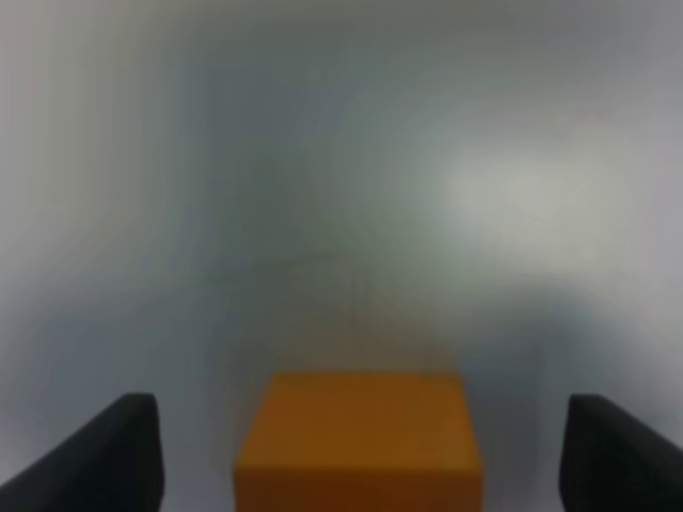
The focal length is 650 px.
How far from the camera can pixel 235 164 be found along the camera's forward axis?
14.2 cm

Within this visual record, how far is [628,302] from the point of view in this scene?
140 millimetres

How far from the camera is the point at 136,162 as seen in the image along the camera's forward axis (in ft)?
0.475

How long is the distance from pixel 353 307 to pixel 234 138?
46 mm

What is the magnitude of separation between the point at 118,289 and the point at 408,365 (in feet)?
0.226

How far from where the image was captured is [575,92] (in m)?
0.132

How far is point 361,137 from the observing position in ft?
0.454

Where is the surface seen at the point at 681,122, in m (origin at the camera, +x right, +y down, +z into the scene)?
(0.068, -0.026, 0.131)

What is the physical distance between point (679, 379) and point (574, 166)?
2.07 inches

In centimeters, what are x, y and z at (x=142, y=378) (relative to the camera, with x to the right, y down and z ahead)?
(-4.6, 2.9, 15.3)

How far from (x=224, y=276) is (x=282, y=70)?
4.7 centimetres

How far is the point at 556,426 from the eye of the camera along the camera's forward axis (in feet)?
0.486

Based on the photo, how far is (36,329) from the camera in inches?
6.00

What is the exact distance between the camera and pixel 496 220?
14.0cm
